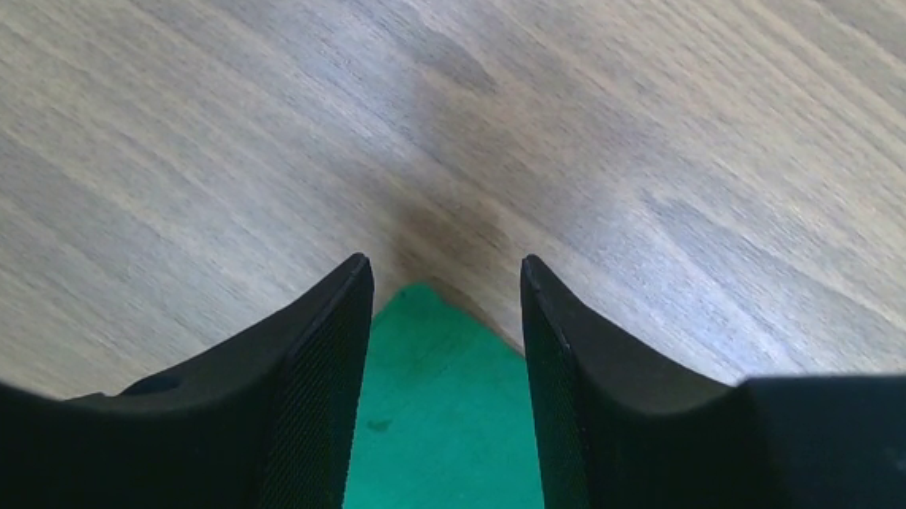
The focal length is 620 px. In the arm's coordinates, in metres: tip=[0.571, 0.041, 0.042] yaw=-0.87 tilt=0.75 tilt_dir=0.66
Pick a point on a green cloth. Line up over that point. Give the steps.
Green cloth: at (445, 489)
Spot straight below the gripper: (443, 252)
Offset right in the image: about 0.000 m
Offset up in the image: about -0.071 m
Image right, in the arm's axes = (cos(yaw), sin(yaw)) = (cos(-0.87), sin(-0.87)) = (0.645, -0.764)
Image up, in the arm's axes = (-sin(yaw), cos(yaw)) = (0.764, 0.645)
Move = offset right * image right + offset up * image up = 0.000 * (0.645, -0.764) + (-0.071) * (0.764, 0.645) = (-0.054, -0.046) m
New position = tip + move = (0.571, 0.041) + (-0.054, -0.046) = (0.517, -0.005) m
Length of the move = sqrt((-0.054)^2 + (-0.046)^2) = 0.071 m
Lined up before the move (within 0.02 m)? 0.071 >= 0.02, so no
